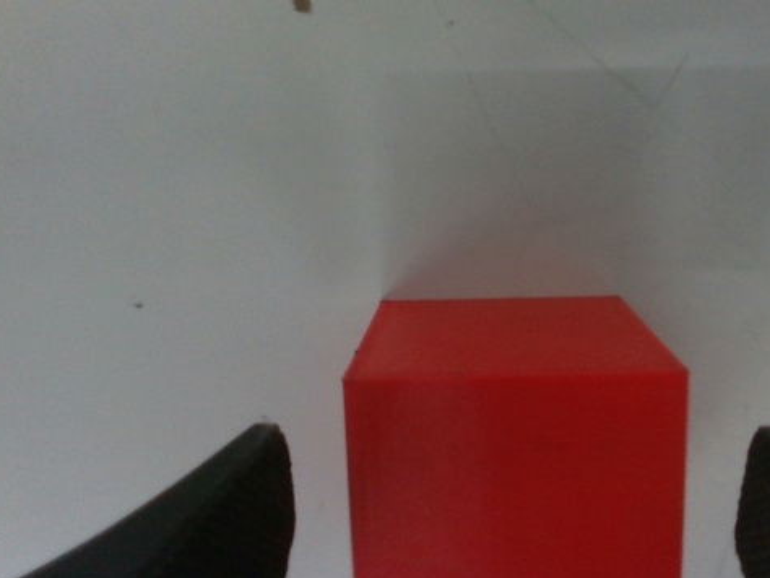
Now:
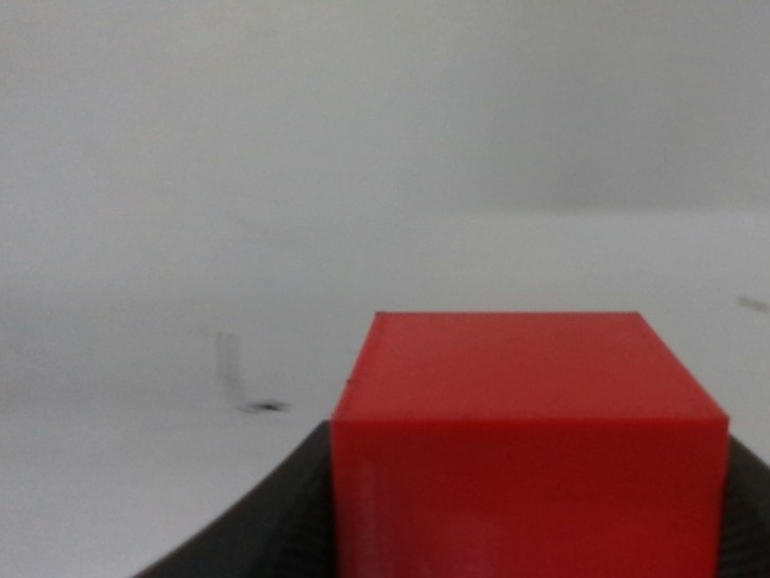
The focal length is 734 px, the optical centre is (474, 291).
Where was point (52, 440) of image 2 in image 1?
out of view
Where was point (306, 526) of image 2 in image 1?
on the gripper
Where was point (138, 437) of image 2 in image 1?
out of view
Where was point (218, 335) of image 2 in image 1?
out of view
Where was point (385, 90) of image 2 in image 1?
out of view
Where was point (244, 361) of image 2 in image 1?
out of view
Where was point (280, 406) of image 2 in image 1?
out of view
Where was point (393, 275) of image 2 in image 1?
out of view
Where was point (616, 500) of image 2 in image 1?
moved
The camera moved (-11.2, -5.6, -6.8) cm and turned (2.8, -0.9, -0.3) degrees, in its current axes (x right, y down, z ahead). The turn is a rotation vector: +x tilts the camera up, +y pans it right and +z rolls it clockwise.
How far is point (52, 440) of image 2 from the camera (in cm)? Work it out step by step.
In image 1: out of view, so can't triangulate
Estimated depth ≈ 22.1 cm
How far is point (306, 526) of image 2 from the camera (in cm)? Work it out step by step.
In image 1: it moves with the camera, so can't triangulate
Estimated depth ≈ 9.0 cm
